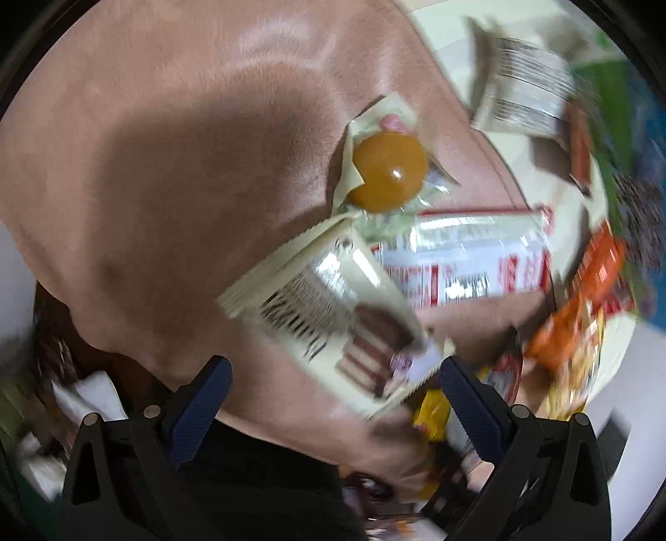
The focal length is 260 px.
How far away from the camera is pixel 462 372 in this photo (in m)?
0.091

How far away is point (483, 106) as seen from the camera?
89 mm

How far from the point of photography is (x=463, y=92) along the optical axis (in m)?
0.090

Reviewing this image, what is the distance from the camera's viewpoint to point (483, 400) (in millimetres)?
74

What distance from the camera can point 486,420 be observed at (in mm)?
67

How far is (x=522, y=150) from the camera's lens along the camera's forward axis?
0.100m
